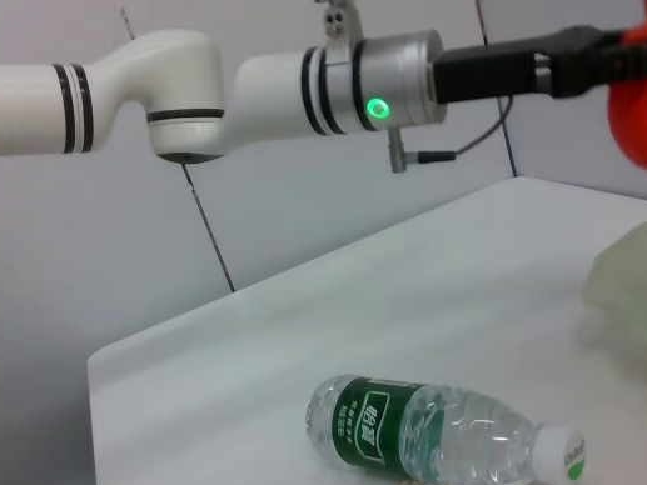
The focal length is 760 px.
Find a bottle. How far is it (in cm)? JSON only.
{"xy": [453, 438], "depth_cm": 43.9}
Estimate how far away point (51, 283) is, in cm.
86.9
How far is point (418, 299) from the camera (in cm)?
74.9
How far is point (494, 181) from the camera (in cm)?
101.6
